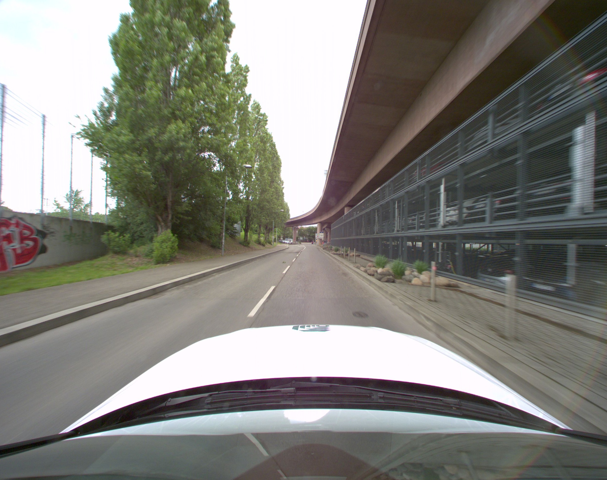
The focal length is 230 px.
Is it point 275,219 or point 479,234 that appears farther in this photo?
point 275,219

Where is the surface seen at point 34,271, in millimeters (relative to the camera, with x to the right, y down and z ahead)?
(-11813, 1423, 9812)

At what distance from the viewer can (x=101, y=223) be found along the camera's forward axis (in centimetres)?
1806

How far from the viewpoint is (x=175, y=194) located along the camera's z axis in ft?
47.6

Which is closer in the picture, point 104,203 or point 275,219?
point 104,203

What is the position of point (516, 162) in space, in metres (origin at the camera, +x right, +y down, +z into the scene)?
(5.72, -2.06, 6.21)

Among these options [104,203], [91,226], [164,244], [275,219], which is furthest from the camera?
[275,219]

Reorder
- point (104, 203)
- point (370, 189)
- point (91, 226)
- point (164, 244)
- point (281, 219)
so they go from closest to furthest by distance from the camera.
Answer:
point (164, 244), point (91, 226), point (104, 203), point (370, 189), point (281, 219)

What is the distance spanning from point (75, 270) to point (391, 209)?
17.8m

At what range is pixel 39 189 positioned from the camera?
1154 cm

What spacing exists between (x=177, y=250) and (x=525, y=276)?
53.9 ft

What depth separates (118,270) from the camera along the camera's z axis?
987 cm

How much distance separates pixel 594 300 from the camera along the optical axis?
522 cm

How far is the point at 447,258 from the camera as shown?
367 inches

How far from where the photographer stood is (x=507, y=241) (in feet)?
22.2

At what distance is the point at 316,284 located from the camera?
7832 mm

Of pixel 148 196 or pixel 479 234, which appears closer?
pixel 479 234

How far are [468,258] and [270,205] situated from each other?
1191 inches

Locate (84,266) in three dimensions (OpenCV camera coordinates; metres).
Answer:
(-10.92, 1.32, 11.10)

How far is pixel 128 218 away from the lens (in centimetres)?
1859

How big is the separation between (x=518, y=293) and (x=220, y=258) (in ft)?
53.2

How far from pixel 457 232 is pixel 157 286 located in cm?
1047

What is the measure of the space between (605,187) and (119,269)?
56.7ft
